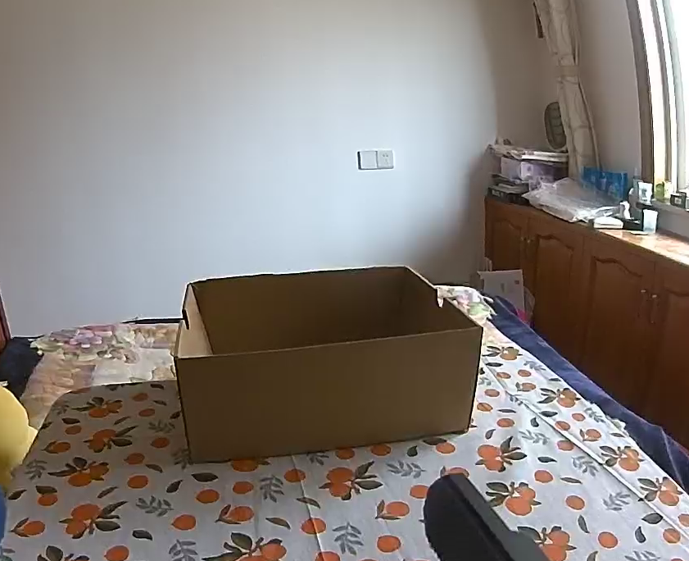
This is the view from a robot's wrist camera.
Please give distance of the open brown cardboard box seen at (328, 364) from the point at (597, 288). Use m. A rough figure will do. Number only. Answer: 1.64
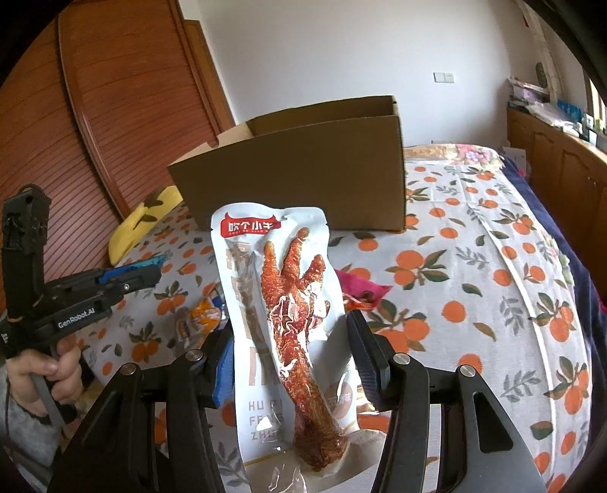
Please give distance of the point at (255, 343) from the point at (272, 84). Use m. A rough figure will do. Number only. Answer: 2.24
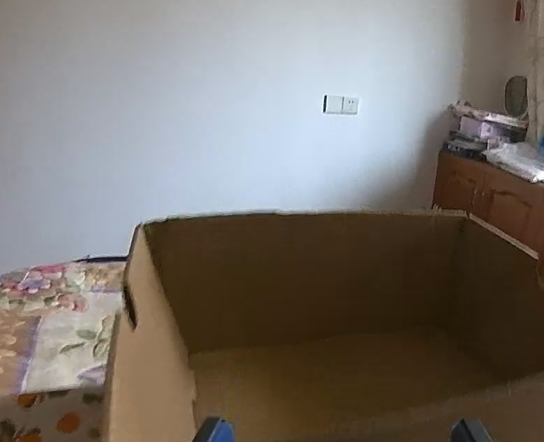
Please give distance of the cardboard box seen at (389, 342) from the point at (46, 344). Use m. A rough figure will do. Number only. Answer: 0.72
